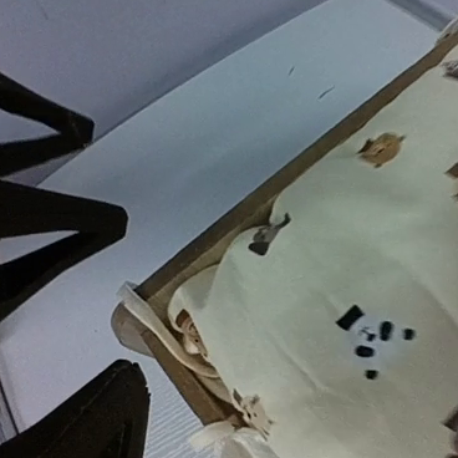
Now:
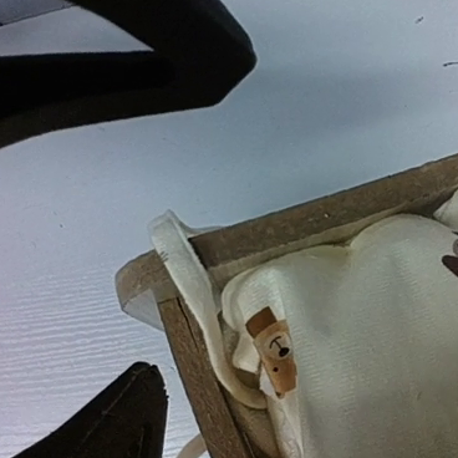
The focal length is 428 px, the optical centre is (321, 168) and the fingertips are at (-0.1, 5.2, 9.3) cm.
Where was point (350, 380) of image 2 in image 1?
[215, 326]
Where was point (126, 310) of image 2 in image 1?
[124, 344]
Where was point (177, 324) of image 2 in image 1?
[153, 341]
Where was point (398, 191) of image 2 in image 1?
[234, 218]
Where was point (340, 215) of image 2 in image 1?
[204, 246]
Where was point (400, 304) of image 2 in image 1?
[233, 279]
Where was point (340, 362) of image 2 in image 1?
[210, 319]
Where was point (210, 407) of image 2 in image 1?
[184, 381]
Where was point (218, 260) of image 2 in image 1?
[151, 294]
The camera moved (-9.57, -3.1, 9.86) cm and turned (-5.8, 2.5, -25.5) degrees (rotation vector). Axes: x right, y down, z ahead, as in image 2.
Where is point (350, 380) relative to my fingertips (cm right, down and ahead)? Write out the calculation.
In image 1: (215, 326)
Lens distortion: too large to triangulate
Depth ~ 10.8 cm
Right of the camera ~ 0.8 cm
Down from the camera ~ 5.8 cm
From the fingertips = (right, down, depth) - fingertips = (0.8, 5.8, 10.8) - (-0.1, 5.2, 9.3) = (0.9, 0.6, 1.5) cm
Would closing now pinch that exact spot? maybe
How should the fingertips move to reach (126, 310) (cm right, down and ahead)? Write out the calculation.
In image 1: (124, 344)
Lens distortion: large, but it has little effect on this depth
With the camera's turn undone = (124, 344) rotated by (5.8, -2.5, 25.5) degrees = (59, 196)
Parallax in y = 196 - 310 = -114 px
Pixels from centre = 196 - 168 = 28 px
Depth = (focal length * move down - pixels from centre * move ahead) / parallax = (428 * (-3.1) - 28 * 9.86) / (-114) = (-1326.8 - 276.08) / (-114) = -1602.88 / (-114) = 14.1 cm
Right of the camera ~ -7.2 cm
Down from the camera ~ 5.2 cm
From the fingertips = (right, down, depth) - fingertips = (-7.2, 5.2, 14.1) - (-0.1, 5.2, 9.3) = (-7.1, 0.0, 4.8) cm
Would closing now pinch that exact spot? no
